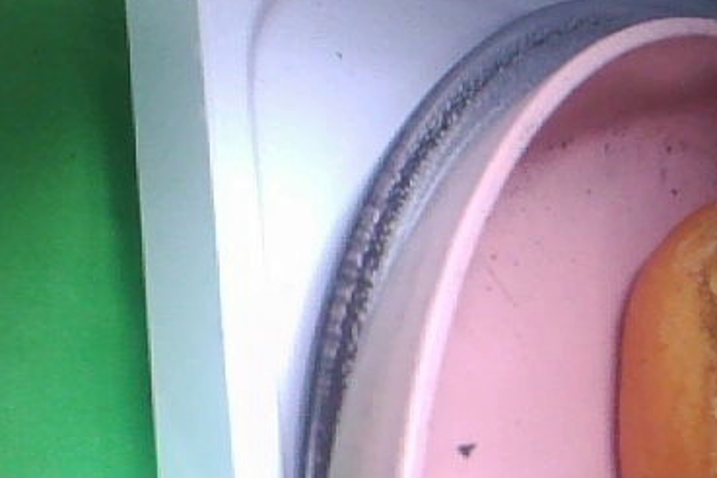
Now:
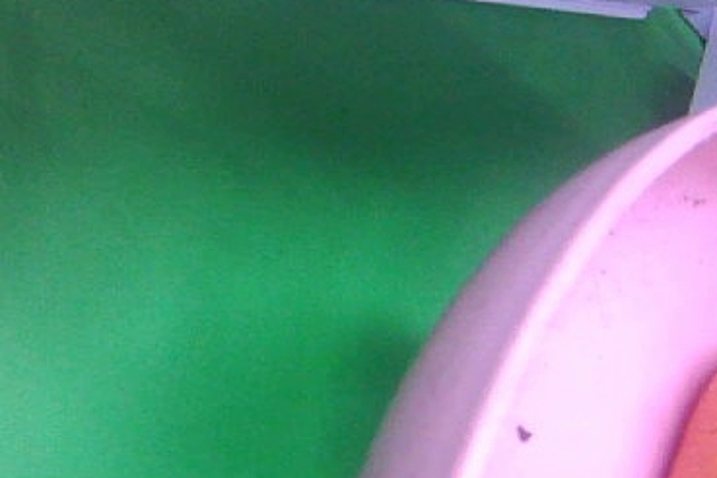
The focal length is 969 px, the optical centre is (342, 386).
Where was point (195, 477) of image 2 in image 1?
out of view
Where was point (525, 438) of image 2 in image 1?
moved
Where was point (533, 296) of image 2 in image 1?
moved
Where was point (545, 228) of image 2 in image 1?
moved
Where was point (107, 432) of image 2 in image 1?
out of view
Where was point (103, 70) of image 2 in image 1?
out of view
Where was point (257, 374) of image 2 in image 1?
out of view
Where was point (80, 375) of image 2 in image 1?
out of view
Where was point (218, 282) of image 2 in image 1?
out of view
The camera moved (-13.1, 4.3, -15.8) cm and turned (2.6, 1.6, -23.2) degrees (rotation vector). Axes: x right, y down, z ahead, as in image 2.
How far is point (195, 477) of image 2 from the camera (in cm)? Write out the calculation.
Same point in image 1: out of view, so can't triangulate
Estimated depth ~ 24.1 cm
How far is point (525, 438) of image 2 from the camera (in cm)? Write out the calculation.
Same point in image 1: it moved, so can't triangulate
Estimated depth ~ 13.9 cm
